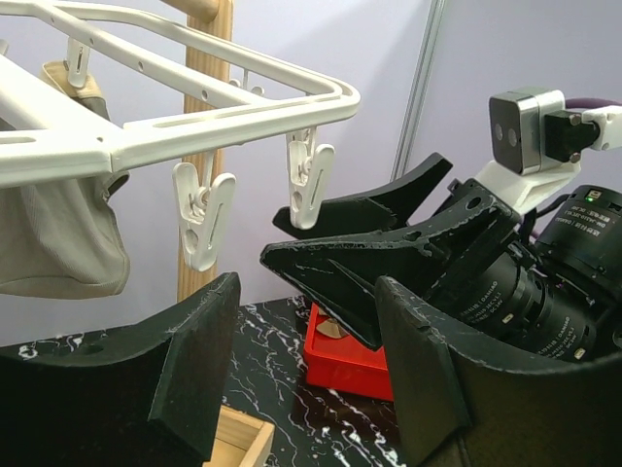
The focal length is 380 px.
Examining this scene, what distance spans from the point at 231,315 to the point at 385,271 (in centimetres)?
9.2

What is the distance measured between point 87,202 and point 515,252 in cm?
39.9

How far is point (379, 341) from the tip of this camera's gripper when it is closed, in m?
0.08

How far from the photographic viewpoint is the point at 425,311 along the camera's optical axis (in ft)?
0.34

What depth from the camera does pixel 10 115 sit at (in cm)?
15.0

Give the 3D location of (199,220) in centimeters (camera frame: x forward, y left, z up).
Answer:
(18.2, 5.4, 0.8)

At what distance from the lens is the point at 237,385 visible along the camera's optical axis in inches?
26.61

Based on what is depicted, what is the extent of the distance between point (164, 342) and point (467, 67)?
1075mm

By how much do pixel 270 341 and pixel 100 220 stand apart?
504 millimetres

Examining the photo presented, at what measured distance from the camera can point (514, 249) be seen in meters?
0.22

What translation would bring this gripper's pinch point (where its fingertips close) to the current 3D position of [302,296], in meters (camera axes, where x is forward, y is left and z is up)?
(0.919, 0.025, -0.147)

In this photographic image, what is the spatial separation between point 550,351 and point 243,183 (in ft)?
2.35

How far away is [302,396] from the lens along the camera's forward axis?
2.230 ft

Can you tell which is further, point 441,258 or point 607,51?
point 607,51

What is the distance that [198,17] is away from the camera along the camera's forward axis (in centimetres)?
37.7

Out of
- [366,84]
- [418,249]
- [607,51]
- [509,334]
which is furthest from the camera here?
[366,84]

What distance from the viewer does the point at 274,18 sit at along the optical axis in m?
0.78

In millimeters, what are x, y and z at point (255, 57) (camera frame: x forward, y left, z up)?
(295, 45, 140)

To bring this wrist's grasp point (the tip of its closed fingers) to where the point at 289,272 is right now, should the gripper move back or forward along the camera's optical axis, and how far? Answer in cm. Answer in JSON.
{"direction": "forward", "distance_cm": 5.8}

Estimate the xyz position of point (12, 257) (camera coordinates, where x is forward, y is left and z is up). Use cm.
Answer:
(36.8, 29.5, -2.0)

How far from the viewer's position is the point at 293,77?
275 mm

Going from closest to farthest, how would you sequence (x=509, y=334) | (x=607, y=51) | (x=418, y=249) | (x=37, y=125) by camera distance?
1. (x=37, y=125)
2. (x=418, y=249)
3. (x=509, y=334)
4. (x=607, y=51)

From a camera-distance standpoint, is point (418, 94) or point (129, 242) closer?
point (129, 242)

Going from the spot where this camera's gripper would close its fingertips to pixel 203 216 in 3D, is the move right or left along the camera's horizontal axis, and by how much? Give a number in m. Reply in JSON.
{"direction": "left", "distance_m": 0.050}

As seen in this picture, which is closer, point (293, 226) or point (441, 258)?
point (441, 258)

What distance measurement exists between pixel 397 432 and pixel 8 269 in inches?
23.43

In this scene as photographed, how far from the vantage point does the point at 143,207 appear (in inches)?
28.94
